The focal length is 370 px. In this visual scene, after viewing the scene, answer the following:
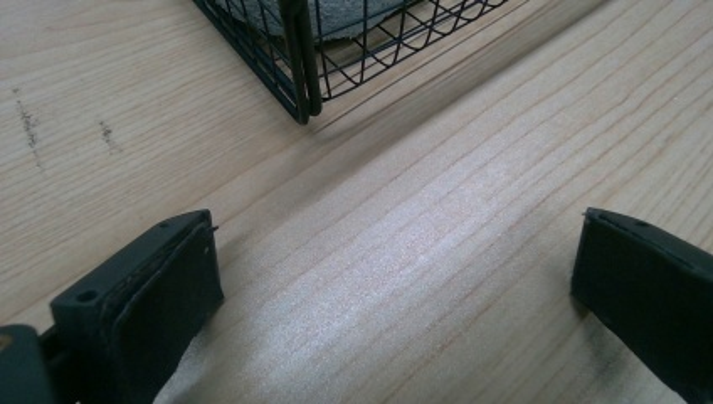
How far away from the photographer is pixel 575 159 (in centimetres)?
11.6

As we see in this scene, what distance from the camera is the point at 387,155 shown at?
118mm

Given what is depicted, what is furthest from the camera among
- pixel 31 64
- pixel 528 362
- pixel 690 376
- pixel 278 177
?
pixel 31 64

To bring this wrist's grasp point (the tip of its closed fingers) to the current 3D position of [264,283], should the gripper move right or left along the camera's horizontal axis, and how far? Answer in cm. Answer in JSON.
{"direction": "left", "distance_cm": 3.5}

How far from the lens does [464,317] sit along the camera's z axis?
0.096m

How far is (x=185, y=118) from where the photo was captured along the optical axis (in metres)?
0.125

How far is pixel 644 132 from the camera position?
0.120 metres

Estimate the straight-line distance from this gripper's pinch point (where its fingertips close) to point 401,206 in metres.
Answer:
0.007

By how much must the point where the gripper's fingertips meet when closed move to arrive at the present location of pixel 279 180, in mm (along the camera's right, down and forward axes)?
(-34, -13, 2)

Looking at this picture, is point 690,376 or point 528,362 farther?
point 528,362

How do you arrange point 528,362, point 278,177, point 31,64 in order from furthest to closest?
point 31,64, point 278,177, point 528,362

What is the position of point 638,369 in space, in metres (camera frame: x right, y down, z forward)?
(0.070, 0.042, 0.089)

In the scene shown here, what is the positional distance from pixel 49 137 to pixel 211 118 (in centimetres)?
5.4

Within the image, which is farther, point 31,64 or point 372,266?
point 31,64

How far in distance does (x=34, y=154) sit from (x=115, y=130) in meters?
0.026

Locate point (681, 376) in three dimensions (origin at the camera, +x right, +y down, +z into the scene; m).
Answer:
(0.059, 0.032, 0.065)

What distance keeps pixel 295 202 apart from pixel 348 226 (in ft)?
0.059

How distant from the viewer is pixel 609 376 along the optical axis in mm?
89

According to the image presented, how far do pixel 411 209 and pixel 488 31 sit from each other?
0.280 ft

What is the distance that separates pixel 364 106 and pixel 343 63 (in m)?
0.023

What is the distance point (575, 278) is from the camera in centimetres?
9.4

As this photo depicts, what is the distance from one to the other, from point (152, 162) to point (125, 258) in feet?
0.214

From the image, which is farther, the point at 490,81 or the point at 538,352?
the point at 490,81

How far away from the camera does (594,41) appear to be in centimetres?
13.9

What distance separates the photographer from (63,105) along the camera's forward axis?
12.8 cm

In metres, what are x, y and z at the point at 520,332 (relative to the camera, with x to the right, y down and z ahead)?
(0.043, 0.034, 0.094)

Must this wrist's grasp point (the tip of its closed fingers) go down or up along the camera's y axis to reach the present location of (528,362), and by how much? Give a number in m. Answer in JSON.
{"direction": "down", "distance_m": 0.034}
